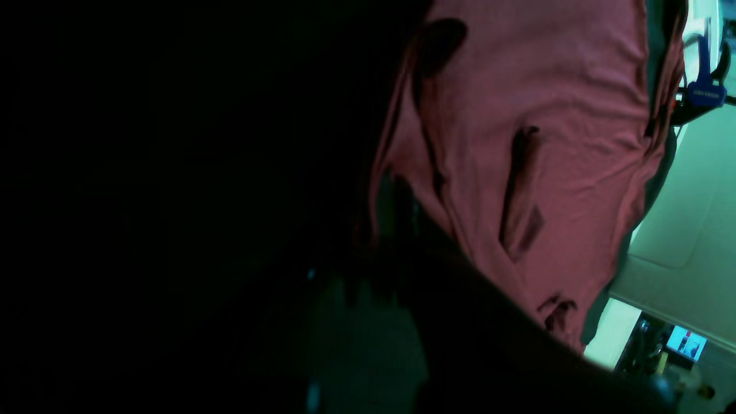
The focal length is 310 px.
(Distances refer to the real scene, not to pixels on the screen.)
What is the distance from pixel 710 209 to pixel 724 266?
132mm

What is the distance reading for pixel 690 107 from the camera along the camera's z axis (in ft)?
1.71

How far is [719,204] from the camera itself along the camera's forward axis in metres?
0.67

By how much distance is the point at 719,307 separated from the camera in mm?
602

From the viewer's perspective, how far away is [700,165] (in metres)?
0.72

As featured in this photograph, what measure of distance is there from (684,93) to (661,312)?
444 mm

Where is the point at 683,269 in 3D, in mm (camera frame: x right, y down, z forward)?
(665, 126, 658)

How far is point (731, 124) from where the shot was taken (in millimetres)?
713

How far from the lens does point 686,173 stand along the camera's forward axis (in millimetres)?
724

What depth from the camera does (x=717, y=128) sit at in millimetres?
726

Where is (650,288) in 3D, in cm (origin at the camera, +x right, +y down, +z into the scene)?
(61.0, 17.3, 68.0)

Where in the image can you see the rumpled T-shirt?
[552,150]

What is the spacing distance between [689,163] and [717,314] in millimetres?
352

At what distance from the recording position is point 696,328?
0.61 meters

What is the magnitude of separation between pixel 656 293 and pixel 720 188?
27.8 cm
